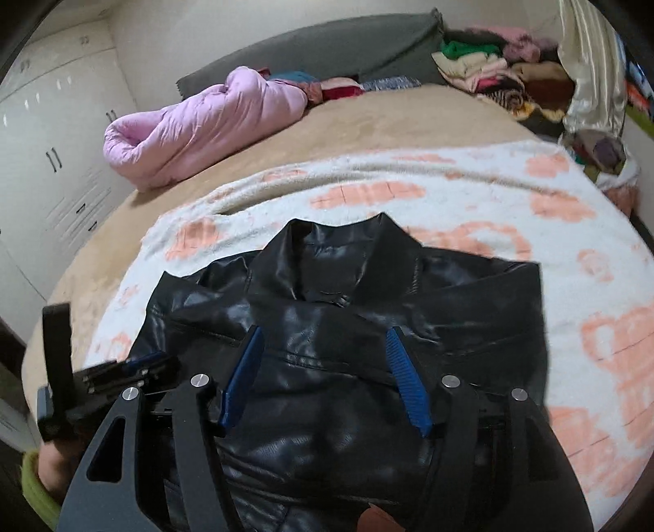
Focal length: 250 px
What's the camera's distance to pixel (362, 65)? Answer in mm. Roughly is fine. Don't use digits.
one thousand three hundred twelve millimetres
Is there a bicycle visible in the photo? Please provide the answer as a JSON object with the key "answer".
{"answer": "no"}
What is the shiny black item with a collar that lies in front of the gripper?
It is a black leather-look jacket.
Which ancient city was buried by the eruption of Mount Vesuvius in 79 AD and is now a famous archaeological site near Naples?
The ancient city was Pompeii.
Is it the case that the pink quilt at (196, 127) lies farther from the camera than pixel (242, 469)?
yes
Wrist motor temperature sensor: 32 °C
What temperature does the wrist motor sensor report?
The wrist motor sensor reports a temperature of 32 °C.
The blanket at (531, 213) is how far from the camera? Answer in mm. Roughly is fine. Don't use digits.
two hundred seventy-one millimetres
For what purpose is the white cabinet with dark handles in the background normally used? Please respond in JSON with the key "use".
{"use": "storing clothes and other belongings"}
